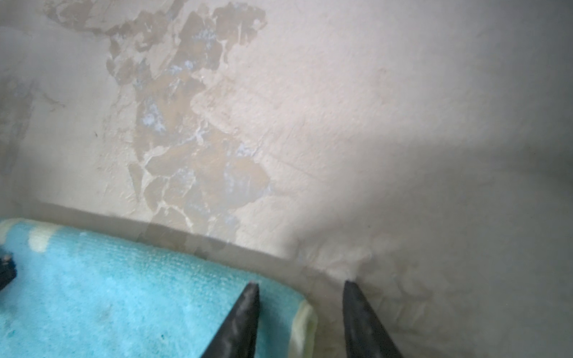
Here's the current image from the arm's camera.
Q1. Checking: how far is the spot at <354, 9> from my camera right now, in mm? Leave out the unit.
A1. 109

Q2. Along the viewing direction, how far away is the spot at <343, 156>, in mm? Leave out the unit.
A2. 106

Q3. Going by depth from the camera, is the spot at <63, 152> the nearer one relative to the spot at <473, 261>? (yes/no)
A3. No.

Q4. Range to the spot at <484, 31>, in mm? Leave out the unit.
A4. 88

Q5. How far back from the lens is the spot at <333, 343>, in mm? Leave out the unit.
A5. 102

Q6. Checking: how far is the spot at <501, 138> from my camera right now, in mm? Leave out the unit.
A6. 83

